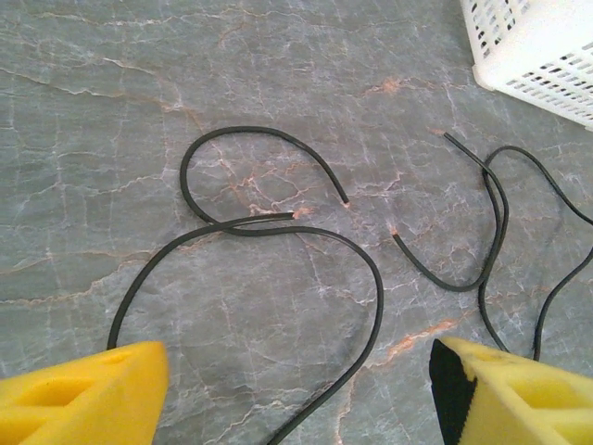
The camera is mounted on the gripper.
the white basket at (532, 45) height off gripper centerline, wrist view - Up: 7 cm
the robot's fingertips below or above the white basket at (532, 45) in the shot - Below
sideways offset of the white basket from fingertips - Right: 17 cm
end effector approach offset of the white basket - 22 cm
